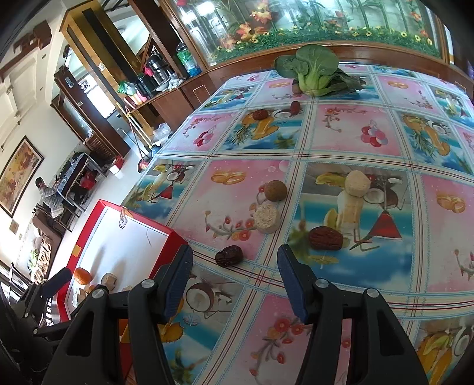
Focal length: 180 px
Is the strip of image to the left of the bok choy at pixel [314, 71] narrower than the strip to its right?
(a) yes
(b) no
=> (b)
The bok choy at pixel [314, 71] would end up on which side, right or left, if the picture were turned through 360°?
(a) left
(b) right
=> (b)
Moving the dark date at pixel [229, 255] and the bok choy at pixel [314, 71] only sideways so that one eclipses the other as seen from the camera, which gets eclipsed, the dark date at pixel [229, 255] or the bok choy at pixel [314, 71]?
(a) the bok choy
(b) the dark date
=> (a)
